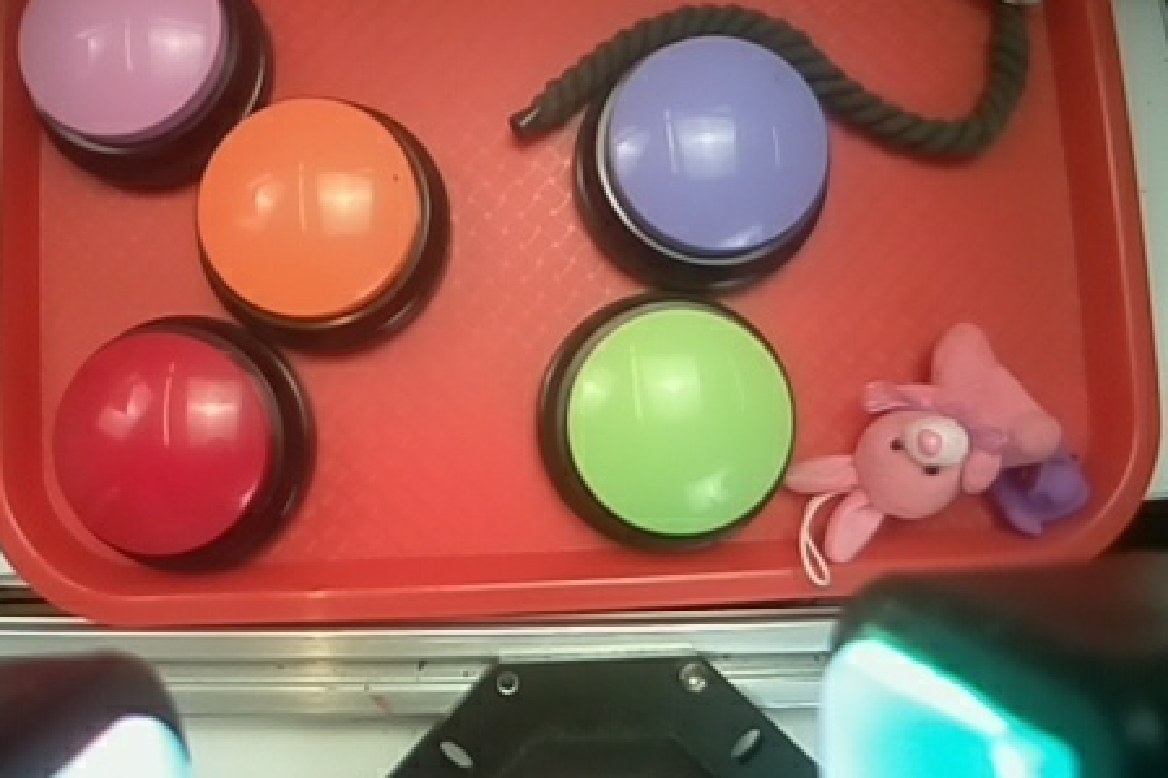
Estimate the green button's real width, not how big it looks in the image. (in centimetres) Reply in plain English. Best guess: 7.2 cm.
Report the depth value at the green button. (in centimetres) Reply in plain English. Roughly 26.9 cm.
